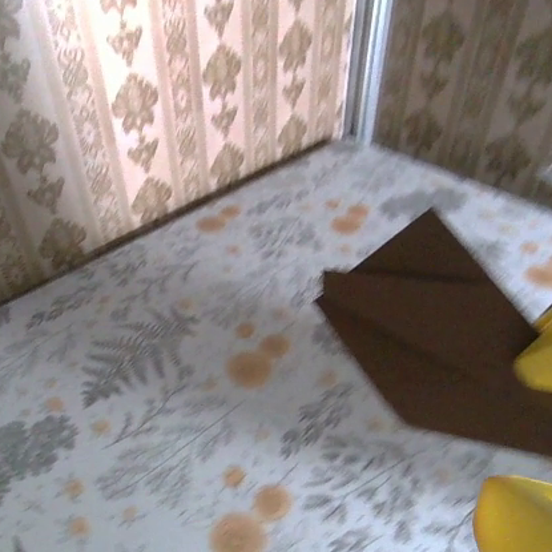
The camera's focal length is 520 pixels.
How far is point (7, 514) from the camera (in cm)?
42.6
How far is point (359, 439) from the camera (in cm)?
45.3
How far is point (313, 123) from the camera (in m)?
0.867
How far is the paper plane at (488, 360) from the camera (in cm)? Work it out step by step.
True span ≈ 8.8 cm
Opposite edges: (415, 426), (529, 325)
Span in the image = √((529 − 415)² + (426 − 325)²) = 152 px
Distance = focal length × true span / span in the image = 520 × 8.8 / 152 = 30.1 cm
